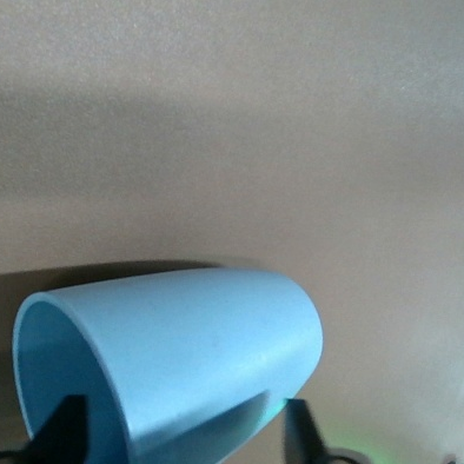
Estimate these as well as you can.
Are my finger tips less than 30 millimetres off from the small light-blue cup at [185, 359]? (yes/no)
No

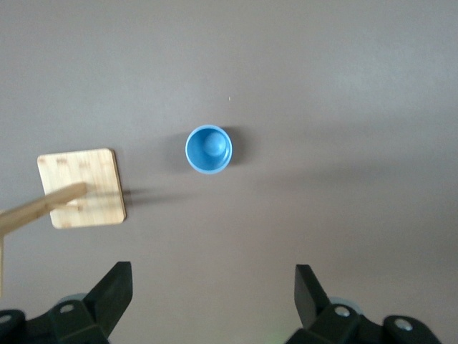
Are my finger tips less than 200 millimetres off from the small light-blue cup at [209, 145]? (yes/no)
No

